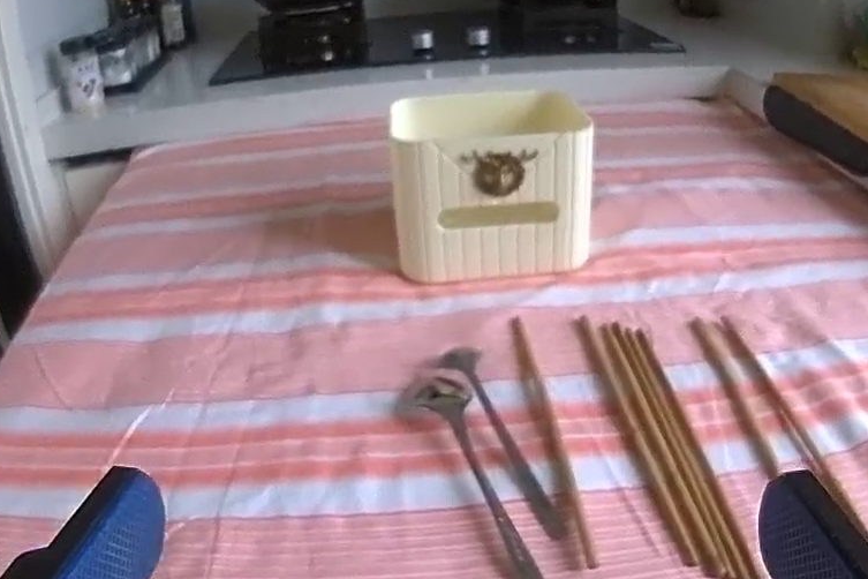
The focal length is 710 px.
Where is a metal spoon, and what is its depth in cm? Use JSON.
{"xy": [440, 396], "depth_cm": 46.1}
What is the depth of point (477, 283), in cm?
58.8
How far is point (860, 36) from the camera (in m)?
1.013
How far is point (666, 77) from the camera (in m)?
1.000
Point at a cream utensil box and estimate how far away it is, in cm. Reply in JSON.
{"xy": [492, 172], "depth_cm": 54.5}
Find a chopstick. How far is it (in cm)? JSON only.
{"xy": [523, 354], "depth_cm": 49.7}
